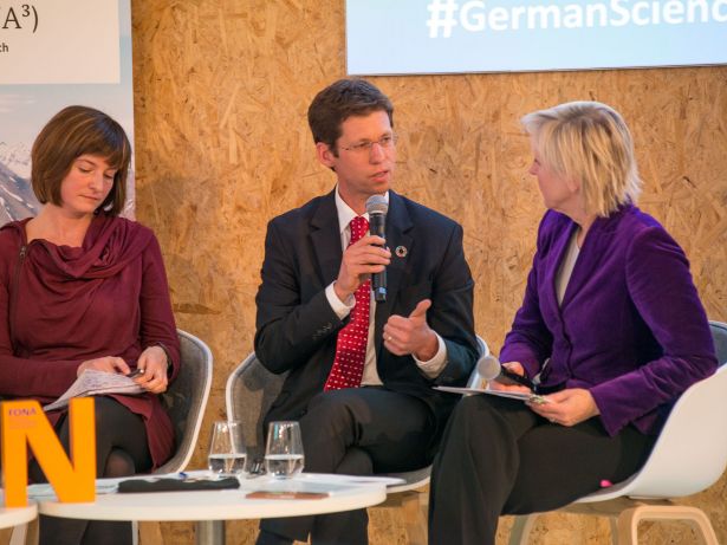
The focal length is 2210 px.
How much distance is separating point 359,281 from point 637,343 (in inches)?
32.2

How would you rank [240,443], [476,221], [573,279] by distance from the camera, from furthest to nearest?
1. [476,221]
2. [573,279]
3. [240,443]

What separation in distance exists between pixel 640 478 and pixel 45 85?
3.49 m

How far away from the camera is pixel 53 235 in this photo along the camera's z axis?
22.6 ft

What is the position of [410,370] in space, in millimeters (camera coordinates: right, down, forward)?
(136, 282, 6328)

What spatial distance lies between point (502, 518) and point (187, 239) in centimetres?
156

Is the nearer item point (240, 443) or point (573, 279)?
point (240, 443)

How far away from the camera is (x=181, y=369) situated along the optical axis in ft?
23.0

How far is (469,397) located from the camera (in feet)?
17.5

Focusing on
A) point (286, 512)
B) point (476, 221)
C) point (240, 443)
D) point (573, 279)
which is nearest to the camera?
point (286, 512)

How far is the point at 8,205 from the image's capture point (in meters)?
8.02

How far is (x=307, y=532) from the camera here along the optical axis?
17.6ft

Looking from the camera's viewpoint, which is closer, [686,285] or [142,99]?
[686,285]

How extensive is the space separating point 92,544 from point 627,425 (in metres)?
1.43

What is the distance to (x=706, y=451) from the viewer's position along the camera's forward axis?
542 centimetres

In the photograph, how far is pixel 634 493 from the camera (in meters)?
5.34

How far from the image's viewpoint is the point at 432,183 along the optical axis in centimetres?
794

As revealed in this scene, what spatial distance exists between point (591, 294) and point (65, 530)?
1.46 metres

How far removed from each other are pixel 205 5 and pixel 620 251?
121 inches

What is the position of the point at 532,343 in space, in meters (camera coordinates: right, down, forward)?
(0.48, 0.20, 6.22)

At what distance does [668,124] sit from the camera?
25.3 feet

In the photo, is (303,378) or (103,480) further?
(303,378)

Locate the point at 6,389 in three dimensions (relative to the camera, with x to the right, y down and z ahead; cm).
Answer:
(-103, 34, 638)
